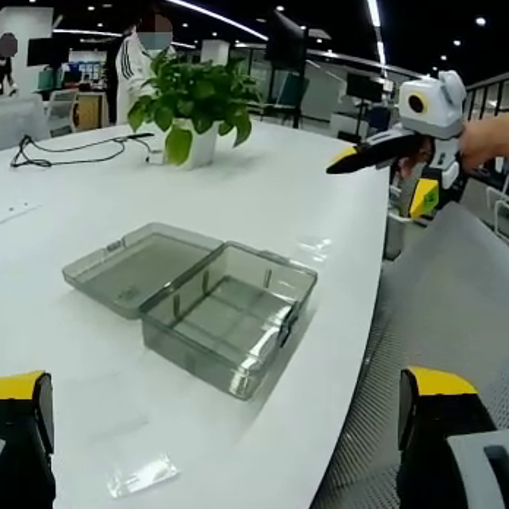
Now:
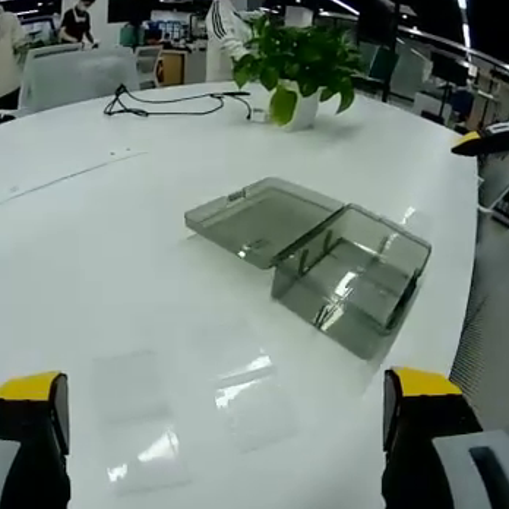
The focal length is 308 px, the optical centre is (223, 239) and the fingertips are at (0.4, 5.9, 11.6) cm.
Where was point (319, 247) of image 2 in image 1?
[197, 290]
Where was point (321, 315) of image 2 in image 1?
[195, 359]
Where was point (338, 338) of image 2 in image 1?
[214, 381]
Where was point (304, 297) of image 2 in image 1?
[178, 343]
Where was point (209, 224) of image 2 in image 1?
[88, 278]
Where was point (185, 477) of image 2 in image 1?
out of view
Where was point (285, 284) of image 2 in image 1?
[156, 333]
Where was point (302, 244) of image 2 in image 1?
[171, 291]
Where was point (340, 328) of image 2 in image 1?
[216, 370]
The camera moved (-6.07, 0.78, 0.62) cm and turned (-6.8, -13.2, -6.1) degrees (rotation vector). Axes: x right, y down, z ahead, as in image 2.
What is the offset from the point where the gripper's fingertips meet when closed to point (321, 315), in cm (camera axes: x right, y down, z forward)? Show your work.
In image 1: (195, 359)
Lens distortion: too large to triangulate
Depth ≈ 24.1 cm
Right of the camera ≈ 8.1 cm
Down from the camera ≈ 6.2 cm
From the fingertips = (right, down, depth) − fingertips = (8.1, 6.2, 24.1) − (0.4, 5.9, 11.6) = (7.7, 0.3, 12.5) cm
Would closing now pinch that exact spot? no
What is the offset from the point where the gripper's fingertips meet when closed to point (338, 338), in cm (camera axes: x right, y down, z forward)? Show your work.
In image 1: (214, 381)
Lens distortion: too large to triangulate
Depth ≈ 23.7 cm
Right of the camera ≈ 9.6 cm
Down from the camera ≈ 8.3 cm
From the fingertips = (right, down, depth) − fingertips = (9.6, 8.3, 23.7) − (0.4, 5.9, 11.6) = (9.2, 2.4, 12.1) cm
Would closing now pinch that exact spot? no
